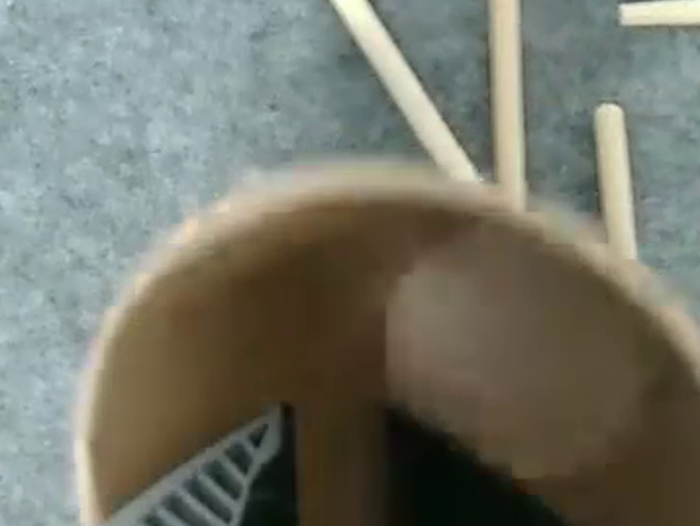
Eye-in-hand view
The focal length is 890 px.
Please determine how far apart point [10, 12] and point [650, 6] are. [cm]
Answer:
12.5 centimetres
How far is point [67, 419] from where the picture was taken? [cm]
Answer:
18.5 centimetres
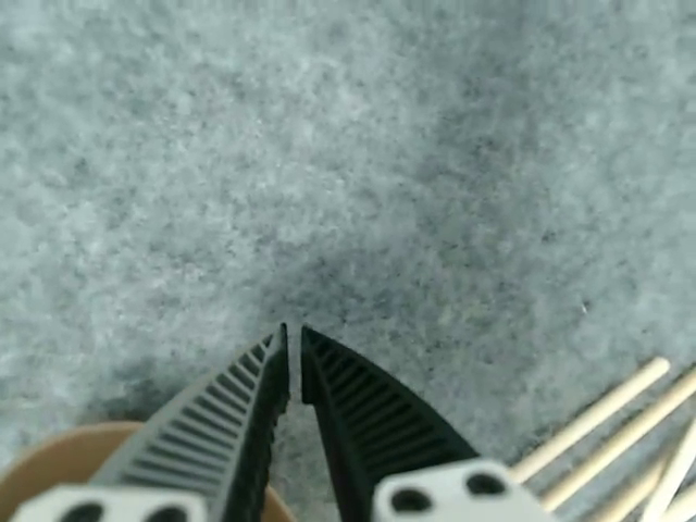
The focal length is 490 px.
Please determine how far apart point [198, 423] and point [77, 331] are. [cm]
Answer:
4.6 centimetres
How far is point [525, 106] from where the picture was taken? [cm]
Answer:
12.7 centimetres
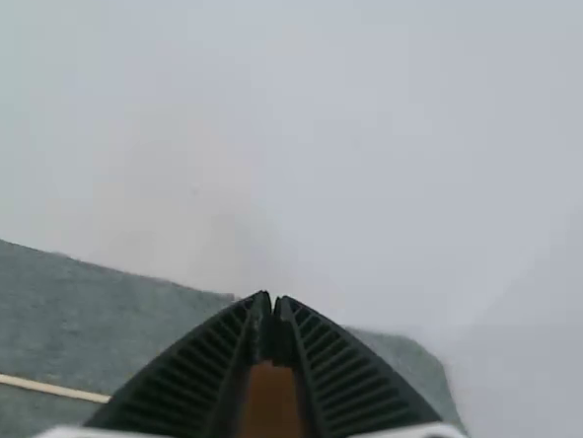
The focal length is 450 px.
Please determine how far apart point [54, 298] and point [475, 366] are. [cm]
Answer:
50.4 centimetres
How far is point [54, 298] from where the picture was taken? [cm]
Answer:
44.8 centimetres
